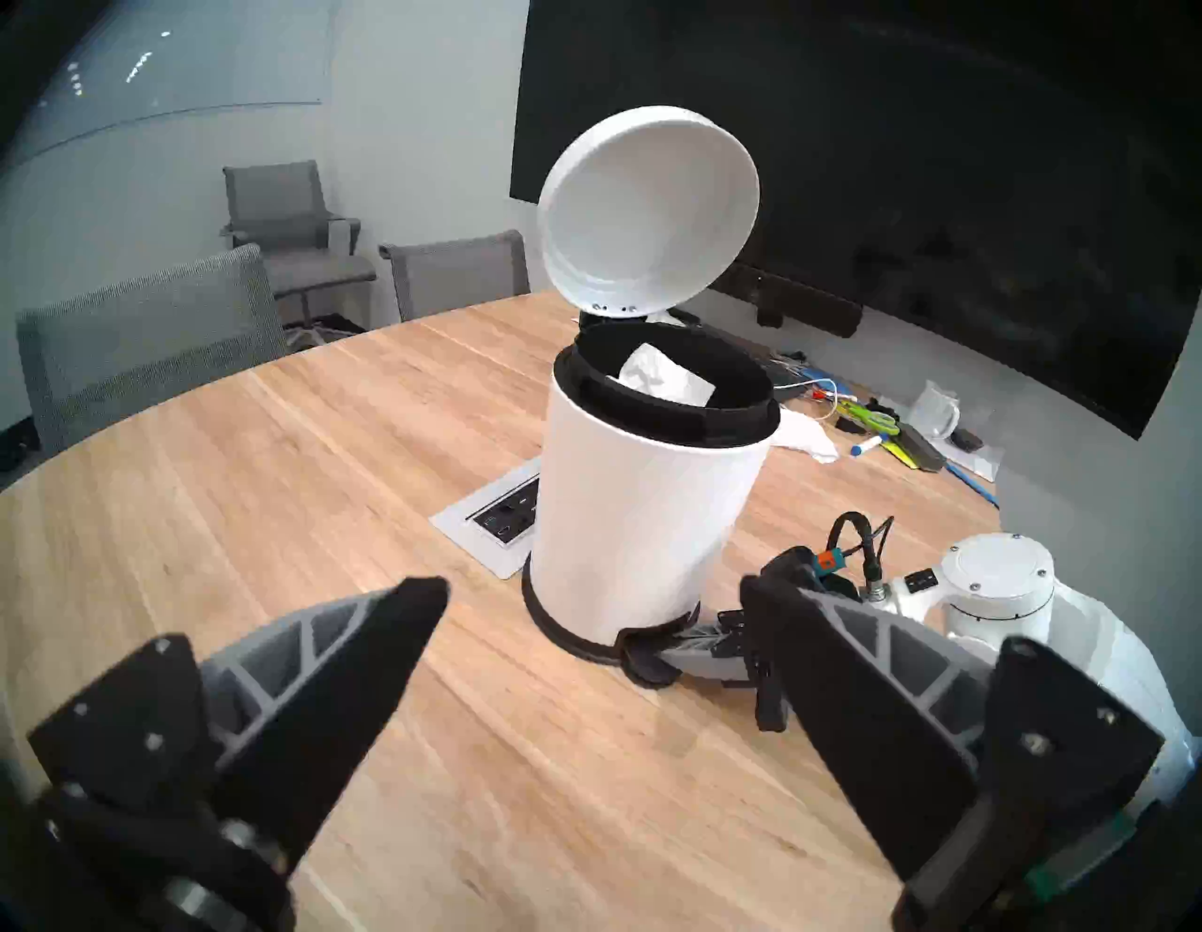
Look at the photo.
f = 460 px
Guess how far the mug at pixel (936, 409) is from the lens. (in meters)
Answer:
Approx. 0.872 m
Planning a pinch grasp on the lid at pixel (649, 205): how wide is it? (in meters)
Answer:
Approx. 0.169 m
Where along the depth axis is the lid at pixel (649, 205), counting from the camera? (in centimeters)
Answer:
Approx. 35.5 cm
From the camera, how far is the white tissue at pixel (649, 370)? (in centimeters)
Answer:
Approx. 36.0 cm
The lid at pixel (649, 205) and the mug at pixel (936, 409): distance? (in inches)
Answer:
Approx. 33.2 in
